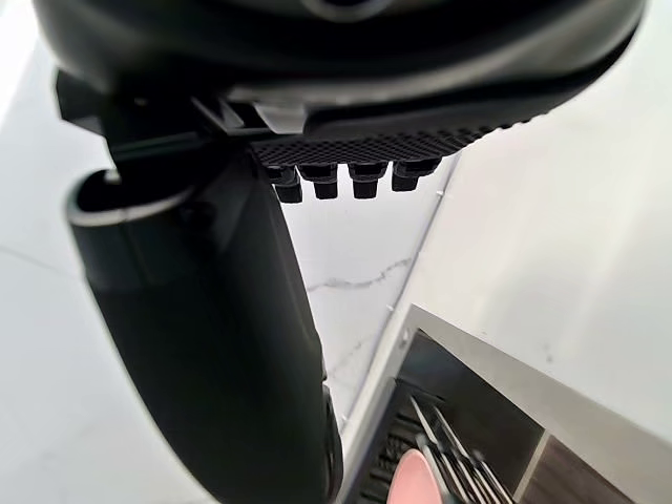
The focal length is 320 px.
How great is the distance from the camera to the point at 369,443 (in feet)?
1.192

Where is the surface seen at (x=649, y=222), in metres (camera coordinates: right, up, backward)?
(0.147, 0.016, -0.150)

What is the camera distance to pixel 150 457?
1.695ft

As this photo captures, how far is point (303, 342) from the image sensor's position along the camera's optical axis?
6.8 cm

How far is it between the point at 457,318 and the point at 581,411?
0.167 m

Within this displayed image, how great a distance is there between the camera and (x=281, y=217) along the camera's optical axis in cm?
7.5

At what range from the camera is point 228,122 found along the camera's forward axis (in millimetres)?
57

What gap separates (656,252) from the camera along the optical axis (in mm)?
142

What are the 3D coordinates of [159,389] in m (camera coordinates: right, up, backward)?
(-0.029, -0.022, -0.051)

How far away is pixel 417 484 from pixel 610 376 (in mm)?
209

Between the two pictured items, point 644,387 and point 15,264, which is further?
point 15,264

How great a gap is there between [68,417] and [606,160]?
29.73 inches

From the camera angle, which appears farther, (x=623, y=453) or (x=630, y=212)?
(x=630, y=212)

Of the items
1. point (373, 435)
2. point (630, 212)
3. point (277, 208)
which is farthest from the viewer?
point (373, 435)

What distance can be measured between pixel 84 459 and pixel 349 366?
0.457 meters

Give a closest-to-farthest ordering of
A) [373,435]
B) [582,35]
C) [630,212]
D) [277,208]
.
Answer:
1. [582,35]
2. [277,208]
3. [630,212]
4. [373,435]

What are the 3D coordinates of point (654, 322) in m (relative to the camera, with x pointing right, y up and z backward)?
(0.131, -0.028, -0.131)

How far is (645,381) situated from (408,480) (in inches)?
9.55

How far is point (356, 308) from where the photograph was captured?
0.529 meters

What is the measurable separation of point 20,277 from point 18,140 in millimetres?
218

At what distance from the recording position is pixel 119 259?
1.77 inches

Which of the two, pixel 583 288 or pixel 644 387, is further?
pixel 583 288

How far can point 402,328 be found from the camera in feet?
1.421
